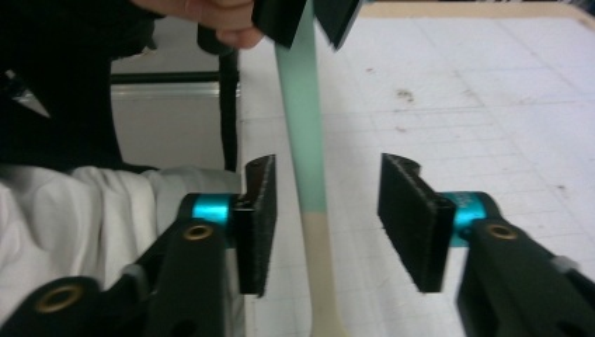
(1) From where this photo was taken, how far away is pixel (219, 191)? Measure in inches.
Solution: 12.8 in.
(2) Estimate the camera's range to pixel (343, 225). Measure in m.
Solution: 0.216 m.
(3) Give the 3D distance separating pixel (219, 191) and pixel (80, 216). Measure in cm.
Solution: 12.4 cm.
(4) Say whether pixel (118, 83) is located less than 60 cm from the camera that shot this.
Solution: No.
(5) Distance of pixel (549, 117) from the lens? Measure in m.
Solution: 0.306 m.
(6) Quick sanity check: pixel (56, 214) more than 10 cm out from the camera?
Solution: Yes.
